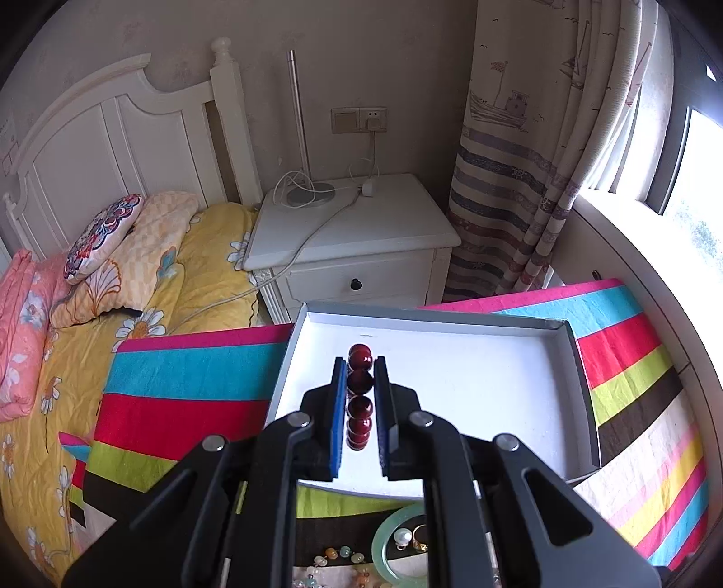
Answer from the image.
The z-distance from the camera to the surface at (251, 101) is 64.1 centimetres.
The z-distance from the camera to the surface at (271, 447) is 6.5 centimetres.
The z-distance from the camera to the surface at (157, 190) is 73.5 centimetres.
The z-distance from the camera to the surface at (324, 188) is 81.1 centimetres.
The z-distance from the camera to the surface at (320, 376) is 25.3 centimetres.
